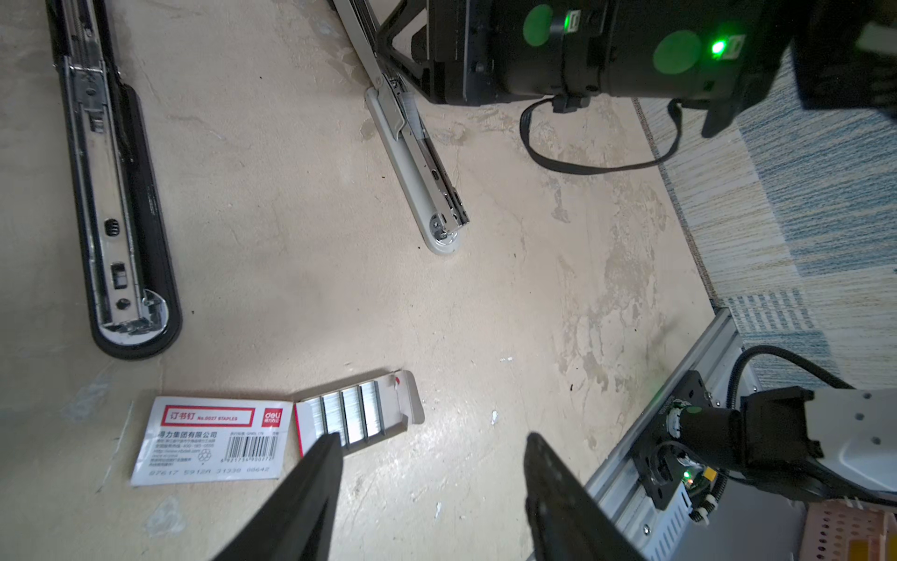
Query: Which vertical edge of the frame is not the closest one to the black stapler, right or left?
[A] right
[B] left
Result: [A]
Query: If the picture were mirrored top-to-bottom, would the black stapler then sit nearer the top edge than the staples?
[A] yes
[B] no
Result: [B]
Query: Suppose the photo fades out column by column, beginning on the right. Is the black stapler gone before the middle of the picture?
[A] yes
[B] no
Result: [B]
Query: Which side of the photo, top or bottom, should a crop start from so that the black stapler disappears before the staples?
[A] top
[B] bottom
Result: [A]
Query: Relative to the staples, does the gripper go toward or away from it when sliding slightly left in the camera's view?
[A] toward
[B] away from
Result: [A]
